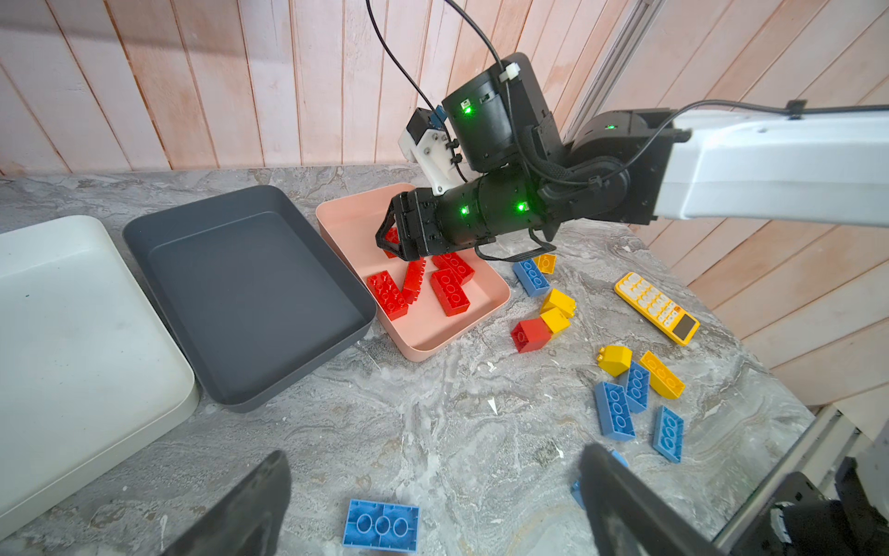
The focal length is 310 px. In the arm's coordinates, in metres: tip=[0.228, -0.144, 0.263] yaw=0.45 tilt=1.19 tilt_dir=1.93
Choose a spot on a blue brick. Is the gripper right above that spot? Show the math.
Blue brick: at (381, 526)
Where the gripper would land: (371, 539)
Gap right in the picture ≈ 0.007 m
Gap up in the picture ≈ 0.009 m
Picture right, in the arm's axes = (cos(yaw), sin(yaw)) = (cos(0.45), sin(0.45)) = (0.900, 0.435)
Picture up, in the arm's axes = (-sin(yaw), cos(yaw)) = (-0.435, 0.900)
Move = gap right * picture right + gap up * picture up = 0.007 * (0.900, 0.435) + 0.009 * (-0.435, 0.900) = (0.002, 0.011) m
Goal = tip + move = (0.228, -0.144) + (0.002, 0.011) = (0.230, -0.133) m
Length of the move = sqrt(0.002^2 + 0.011^2) = 0.011 m
Lined up (within 0.02 m)? 0.011 < 0.02, so yes
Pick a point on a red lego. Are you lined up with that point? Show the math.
Red lego: at (381, 282)
Where the gripper would land: (371, 539)
Gap right in the picture ≈ -0.021 m (measured parallel to the ground, though from here the point appears right of the landing spot)
Gap up in the picture ≈ 0.262 m
Picture right, in the arm's axes = (cos(yaw), sin(yaw)) = (cos(0.45), sin(0.45)) = (0.900, 0.435)
Picture up, in the arm's axes = (-sin(yaw), cos(yaw)) = (-0.435, 0.900)
Move = gap right * picture right + gap up * picture up = -0.021 * (0.900, 0.435) + 0.262 * (-0.435, 0.900) = (-0.133, 0.227) m
Goal = tip + move = (0.228, -0.144) + (-0.133, 0.227) = (0.095, 0.083) m
Length of the move = sqrt((-0.133)^2 + 0.227^2) = 0.263 m
Lined up (within 0.02 m)? 0.263 >= 0.02, so no
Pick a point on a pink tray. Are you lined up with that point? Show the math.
Pink tray: at (424, 331)
Where the gripper would land: (371, 539)
Gap right in the picture ≈ 0.044 m
Gap up in the picture ≈ 0.213 m
Picture right, in the arm's axes = (cos(yaw), sin(yaw)) = (cos(0.45), sin(0.45)) = (0.900, 0.435)
Picture up, in the arm's axes = (-sin(yaw), cos(yaw)) = (-0.435, 0.900)
Move = gap right * picture right + gap up * picture up = 0.044 * (0.900, 0.435) + 0.213 * (-0.435, 0.900) = (-0.053, 0.211) m
Goal = tip + move = (0.228, -0.144) + (-0.053, 0.211) = (0.175, 0.067) m
Length of the move = sqrt((-0.053)^2 + 0.211^2) = 0.218 m
Lined up (within 0.02 m)? 0.218 >= 0.02, so no
